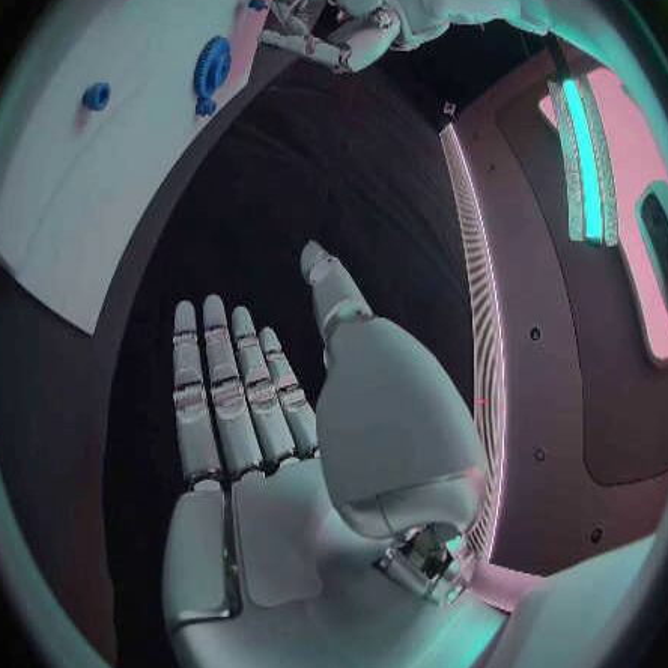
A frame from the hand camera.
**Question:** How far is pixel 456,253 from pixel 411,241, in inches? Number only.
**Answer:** 25

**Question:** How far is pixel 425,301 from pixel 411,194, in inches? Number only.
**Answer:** 25

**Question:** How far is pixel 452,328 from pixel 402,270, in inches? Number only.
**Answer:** 21

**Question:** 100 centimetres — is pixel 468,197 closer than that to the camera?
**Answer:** No.

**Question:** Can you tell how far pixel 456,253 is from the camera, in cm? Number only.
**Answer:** 146

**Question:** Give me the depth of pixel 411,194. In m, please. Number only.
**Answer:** 1.23

